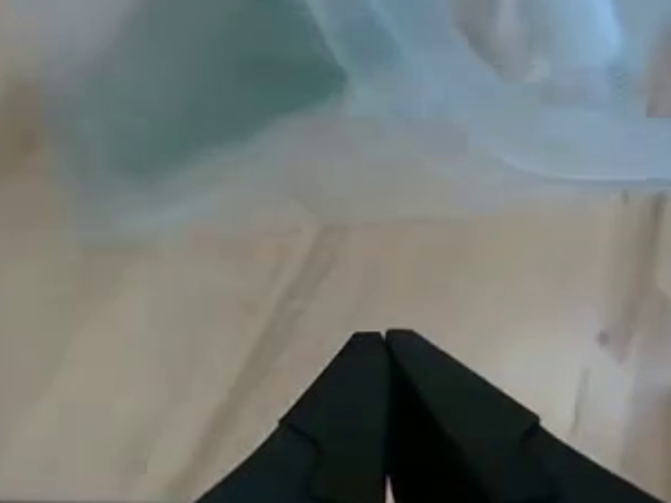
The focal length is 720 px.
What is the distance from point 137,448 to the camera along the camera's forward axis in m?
0.20

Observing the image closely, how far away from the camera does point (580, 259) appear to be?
38.7 centimetres

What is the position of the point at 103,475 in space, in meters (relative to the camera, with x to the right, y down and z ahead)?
(-0.064, 0.062, 0.196)

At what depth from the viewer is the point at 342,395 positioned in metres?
0.08

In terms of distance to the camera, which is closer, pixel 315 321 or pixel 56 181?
pixel 56 181

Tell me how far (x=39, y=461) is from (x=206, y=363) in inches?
2.28

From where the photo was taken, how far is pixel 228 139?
248mm

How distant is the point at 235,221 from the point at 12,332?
82 mm

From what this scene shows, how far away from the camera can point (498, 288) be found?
1.096ft

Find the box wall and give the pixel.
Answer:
[513, 79]

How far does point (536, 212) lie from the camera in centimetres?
36.9

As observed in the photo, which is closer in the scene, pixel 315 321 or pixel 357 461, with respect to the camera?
pixel 357 461

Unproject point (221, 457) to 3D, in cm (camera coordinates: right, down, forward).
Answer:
(-3.5, 6.4, 22.2)

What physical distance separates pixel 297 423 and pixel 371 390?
0.01m

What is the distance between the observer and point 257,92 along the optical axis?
26.0cm

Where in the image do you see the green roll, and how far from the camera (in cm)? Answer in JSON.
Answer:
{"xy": [212, 38], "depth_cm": 25.2}

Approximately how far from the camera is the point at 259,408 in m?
0.23

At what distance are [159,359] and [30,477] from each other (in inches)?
1.91

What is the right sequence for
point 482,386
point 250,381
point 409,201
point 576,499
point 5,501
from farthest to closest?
point 409,201 > point 250,381 > point 5,501 > point 482,386 > point 576,499
